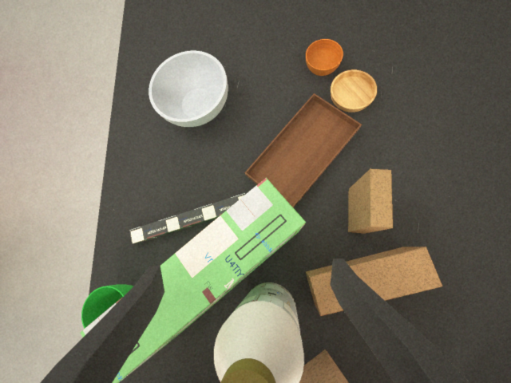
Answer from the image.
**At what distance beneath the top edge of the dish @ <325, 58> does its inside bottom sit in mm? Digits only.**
14

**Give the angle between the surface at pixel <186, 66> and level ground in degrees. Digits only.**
69

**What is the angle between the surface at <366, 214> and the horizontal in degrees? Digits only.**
90

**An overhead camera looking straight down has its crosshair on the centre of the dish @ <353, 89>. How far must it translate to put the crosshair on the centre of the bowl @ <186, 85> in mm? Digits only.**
223

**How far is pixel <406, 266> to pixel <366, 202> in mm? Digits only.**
76

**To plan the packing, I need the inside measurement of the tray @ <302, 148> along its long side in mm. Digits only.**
143

